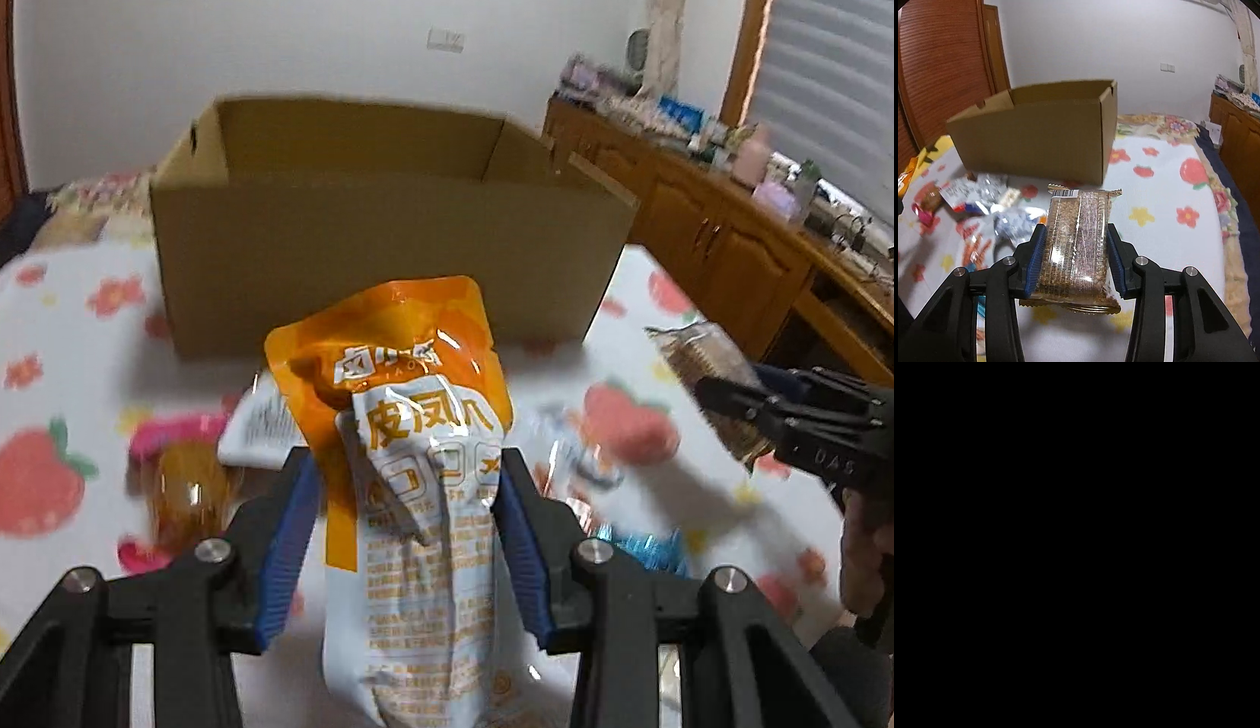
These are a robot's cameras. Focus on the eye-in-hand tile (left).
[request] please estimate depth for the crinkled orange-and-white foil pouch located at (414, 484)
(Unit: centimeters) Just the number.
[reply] 10.6
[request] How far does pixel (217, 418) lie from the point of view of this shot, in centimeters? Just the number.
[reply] 24.3
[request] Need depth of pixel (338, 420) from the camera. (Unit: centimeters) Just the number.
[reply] 12.1
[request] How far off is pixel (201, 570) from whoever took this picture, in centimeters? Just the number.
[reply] 7.0
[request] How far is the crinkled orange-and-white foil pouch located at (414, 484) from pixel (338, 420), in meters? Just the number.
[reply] 0.029
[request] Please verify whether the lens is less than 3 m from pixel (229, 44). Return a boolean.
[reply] True
